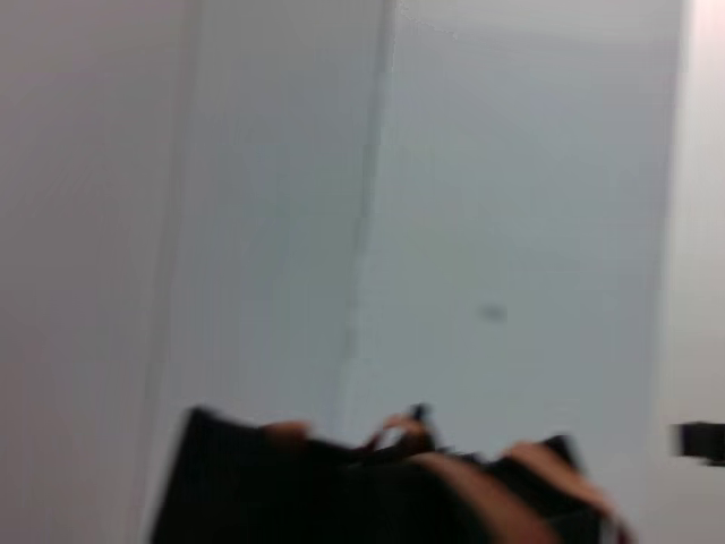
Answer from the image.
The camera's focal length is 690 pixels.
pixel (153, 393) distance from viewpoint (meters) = 0.697
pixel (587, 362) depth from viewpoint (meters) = 0.879
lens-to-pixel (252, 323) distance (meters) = 0.837
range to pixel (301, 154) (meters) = 0.864
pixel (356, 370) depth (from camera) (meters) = 0.990
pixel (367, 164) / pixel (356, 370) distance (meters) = 0.293
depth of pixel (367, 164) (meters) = 0.974
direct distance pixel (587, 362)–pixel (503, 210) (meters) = 0.224
